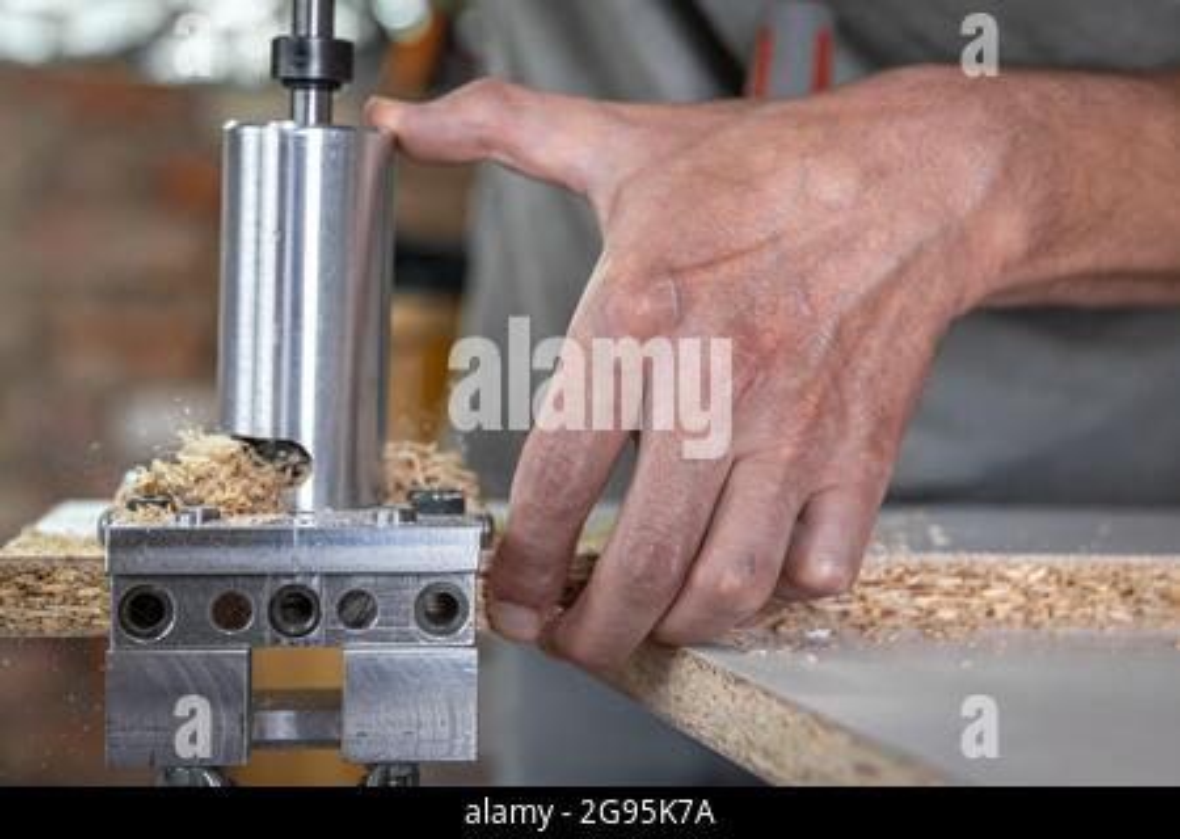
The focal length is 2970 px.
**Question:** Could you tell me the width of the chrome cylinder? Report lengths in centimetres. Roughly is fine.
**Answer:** 4

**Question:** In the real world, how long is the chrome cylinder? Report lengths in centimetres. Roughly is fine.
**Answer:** 9

